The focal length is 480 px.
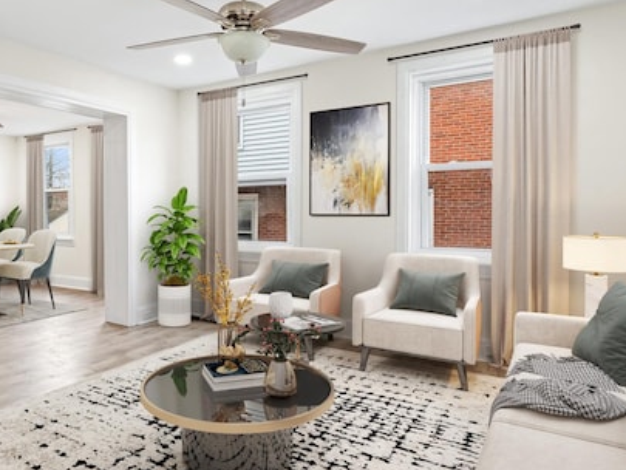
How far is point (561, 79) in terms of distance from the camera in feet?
12.1

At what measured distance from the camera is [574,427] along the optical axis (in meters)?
1.91

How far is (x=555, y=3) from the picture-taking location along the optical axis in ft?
11.6

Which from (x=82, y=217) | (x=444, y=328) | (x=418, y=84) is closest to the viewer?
(x=444, y=328)

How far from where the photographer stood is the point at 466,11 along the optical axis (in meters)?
3.59

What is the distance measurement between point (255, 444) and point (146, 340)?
269 centimetres

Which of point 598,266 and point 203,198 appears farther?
point 203,198

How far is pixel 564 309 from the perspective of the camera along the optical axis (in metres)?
3.78

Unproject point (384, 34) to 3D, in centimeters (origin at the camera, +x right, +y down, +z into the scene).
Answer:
(59, -169, 401)

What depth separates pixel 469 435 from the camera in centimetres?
275

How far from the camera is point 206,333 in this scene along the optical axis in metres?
4.83

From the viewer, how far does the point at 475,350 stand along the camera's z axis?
3428 millimetres

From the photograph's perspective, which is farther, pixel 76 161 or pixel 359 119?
pixel 76 161

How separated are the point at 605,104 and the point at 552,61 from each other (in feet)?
1.60

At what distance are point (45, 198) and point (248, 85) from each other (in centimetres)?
490

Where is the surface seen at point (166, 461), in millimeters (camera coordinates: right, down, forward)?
(-718, 1092, 2319)

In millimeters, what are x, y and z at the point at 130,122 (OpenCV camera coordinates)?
(-1983, -1216, 4966)

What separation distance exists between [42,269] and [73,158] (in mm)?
2504

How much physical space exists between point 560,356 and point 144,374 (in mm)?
2722

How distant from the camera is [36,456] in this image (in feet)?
7.65

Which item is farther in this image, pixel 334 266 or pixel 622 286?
pixel 334 266

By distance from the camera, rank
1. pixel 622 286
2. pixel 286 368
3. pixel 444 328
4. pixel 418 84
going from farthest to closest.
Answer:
pixel 418 84 > pixel 444 328 > pixel 622 286 > pixel 286 368

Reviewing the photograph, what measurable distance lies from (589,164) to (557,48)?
903 millimetres
